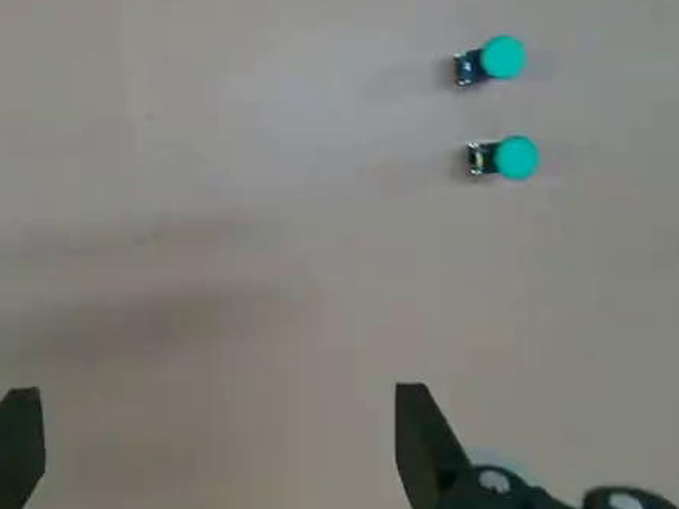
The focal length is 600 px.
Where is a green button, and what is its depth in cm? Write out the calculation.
Location: (518, 157)
Edges: (494, 158), (539, 158)
Size in the image = 539 - 494 = 45 px
Physical size ~ 3.9 cm
Depth = focal length * physical size / size in the image = 600 * 3.9 / 45 = 52.0 cm
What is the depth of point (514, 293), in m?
0.602
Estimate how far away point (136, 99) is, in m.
0.596
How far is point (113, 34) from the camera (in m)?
0.593
